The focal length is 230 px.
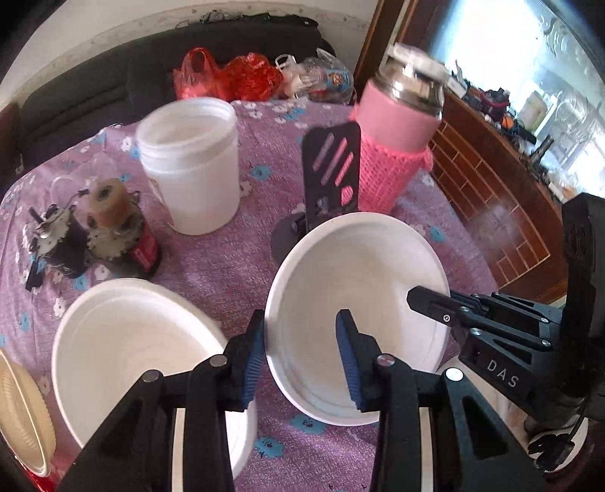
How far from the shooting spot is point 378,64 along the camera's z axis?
0.96 m

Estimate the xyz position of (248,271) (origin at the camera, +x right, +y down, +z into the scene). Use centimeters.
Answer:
(-4.8, 1.4, 20.2)

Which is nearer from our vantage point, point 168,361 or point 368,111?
point 168,361

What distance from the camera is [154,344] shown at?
0.432ft

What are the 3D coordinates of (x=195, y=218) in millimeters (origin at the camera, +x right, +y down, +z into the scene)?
(-95, -33, 191)

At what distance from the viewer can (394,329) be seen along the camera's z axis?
0.15 metres

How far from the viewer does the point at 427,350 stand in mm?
135

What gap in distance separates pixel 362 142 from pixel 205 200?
0.14m

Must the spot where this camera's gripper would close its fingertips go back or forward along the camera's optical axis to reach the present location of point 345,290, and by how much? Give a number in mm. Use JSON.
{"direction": "forward", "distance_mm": 30}

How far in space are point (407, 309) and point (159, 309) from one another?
17.0cm

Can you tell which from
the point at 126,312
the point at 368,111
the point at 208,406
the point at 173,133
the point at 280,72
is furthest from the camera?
the point at 280,72

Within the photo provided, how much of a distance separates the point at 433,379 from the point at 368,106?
0.615ft

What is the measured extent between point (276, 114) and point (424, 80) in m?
0.27

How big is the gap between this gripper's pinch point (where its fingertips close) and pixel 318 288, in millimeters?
25

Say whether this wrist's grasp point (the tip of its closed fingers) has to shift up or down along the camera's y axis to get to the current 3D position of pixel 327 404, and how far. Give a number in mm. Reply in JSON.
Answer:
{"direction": "down", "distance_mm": 54}

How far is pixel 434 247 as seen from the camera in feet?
0.82

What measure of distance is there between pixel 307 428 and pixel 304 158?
196mm

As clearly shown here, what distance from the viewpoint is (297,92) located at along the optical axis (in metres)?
0.77

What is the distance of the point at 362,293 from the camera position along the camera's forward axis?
0.538 ft

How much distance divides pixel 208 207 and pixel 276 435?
0.20m

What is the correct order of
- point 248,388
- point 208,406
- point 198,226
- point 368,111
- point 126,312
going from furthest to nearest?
point 198,226, point 368,111, point 126,312, point 248,388, point 208,406

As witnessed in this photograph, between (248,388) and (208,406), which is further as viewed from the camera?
(248,388)

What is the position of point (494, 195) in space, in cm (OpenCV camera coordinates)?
(65.1, -20.4, 57.1)

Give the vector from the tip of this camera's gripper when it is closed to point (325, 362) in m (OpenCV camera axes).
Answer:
(0.015, 0.035, 0.009)

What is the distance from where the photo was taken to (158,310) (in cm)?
12.4

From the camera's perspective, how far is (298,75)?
29.24 inches
